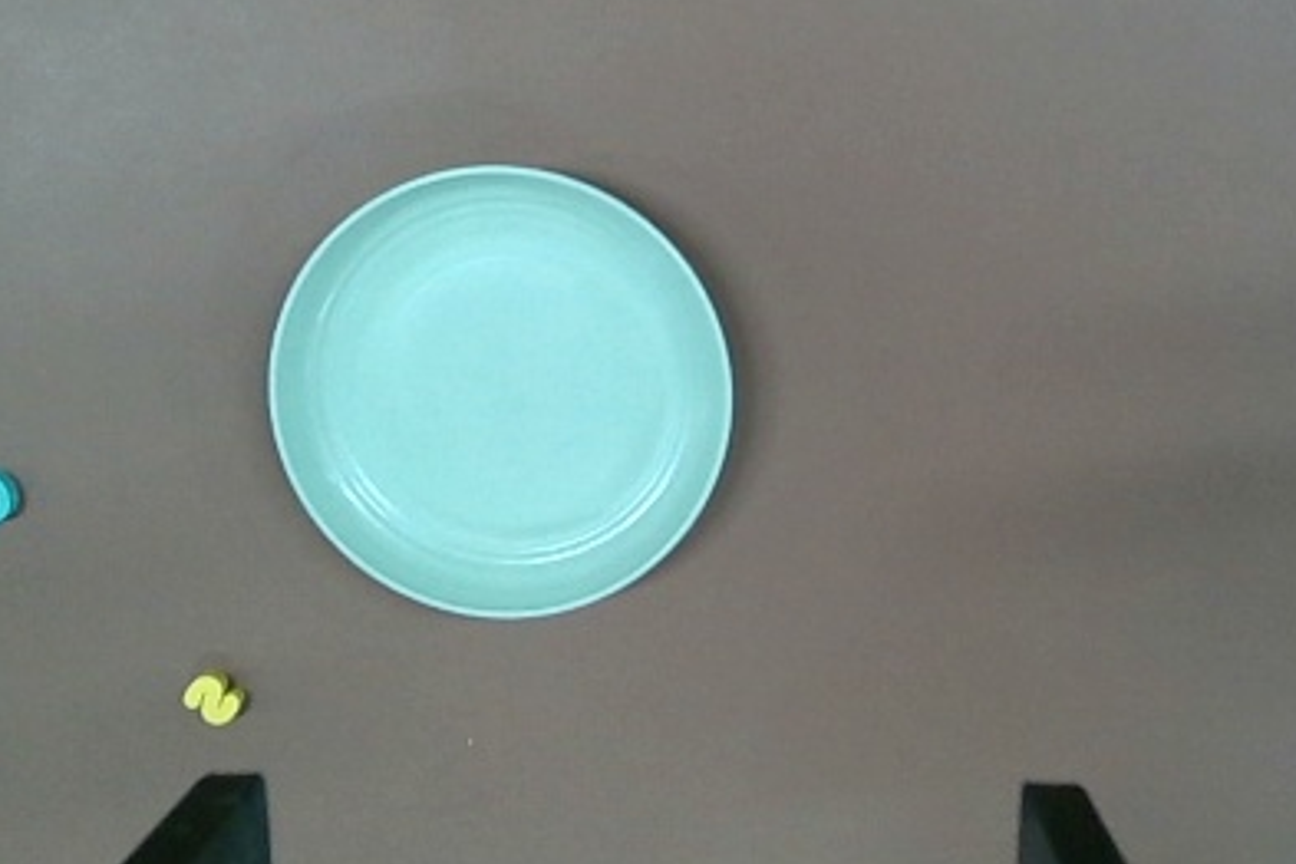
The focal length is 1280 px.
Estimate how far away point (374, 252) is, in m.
0.549
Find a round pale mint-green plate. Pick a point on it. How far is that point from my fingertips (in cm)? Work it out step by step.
Where the fingertips would meet: at (656, 812), depth ≈ 16.4 cm
Round pale mint-green plate: at (502, 367), depth ≈ 56.6 cm
Forward = object depth - fingertip depth = 56.6 - 16.4 = 40.2 cm
Right of the fingertips ≈ -9.4 cm
Down from the fingertips ≈ -5.1 cm
Straight-line distance = √(forward² + right² + down²) = √(40.2² + (-9.4)² + (-5.1)²) = 41.6 cm
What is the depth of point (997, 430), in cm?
57.6
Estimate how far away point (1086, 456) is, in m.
0.579
